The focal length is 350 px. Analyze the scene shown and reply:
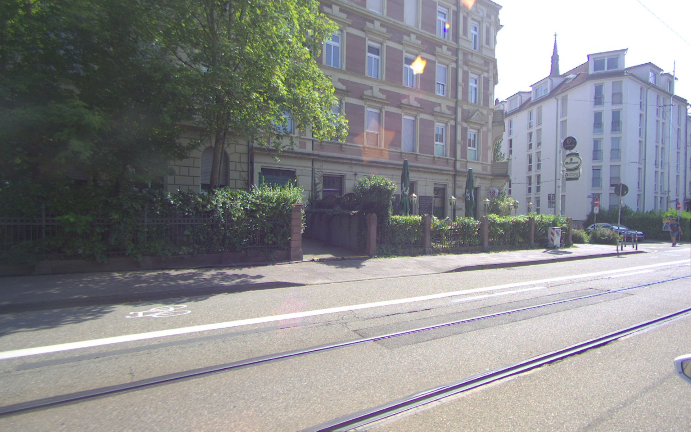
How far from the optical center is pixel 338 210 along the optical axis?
46.5 ft

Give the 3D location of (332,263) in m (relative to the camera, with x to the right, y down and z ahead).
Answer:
(-0.48, 1.27, 10.45)

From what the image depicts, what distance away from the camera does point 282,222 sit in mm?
10867

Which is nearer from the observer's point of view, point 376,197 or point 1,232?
point 1,232

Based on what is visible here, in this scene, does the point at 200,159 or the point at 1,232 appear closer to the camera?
the point at 1,232

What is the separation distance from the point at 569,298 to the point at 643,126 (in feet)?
142

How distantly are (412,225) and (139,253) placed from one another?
908 centimetres

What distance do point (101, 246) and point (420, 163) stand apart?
17.1 metres

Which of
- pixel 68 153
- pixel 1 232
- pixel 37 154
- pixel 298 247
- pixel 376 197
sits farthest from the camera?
pixel 376 197

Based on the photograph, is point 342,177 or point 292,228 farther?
point 342,177

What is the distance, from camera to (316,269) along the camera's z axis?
964cm

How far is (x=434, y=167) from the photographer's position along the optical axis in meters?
21.9

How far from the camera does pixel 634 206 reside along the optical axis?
37.6m

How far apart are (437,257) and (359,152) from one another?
889 centimetres

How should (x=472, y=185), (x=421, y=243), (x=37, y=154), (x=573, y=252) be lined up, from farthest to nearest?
(x=472, y=185), (x=573, y=252), (x=421, y=243), (x=37, y=154)

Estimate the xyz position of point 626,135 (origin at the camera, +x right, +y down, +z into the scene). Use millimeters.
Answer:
(28046, -8046, 35718)

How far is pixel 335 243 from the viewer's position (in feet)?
47.2

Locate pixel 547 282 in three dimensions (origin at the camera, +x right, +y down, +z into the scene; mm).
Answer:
(4697, 1440, 8327)

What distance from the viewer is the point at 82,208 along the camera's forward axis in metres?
8.39

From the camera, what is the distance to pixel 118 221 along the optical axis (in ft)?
28.2

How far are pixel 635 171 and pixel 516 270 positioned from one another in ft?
124

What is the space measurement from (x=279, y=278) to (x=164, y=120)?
14.6ft

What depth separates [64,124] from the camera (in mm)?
8440
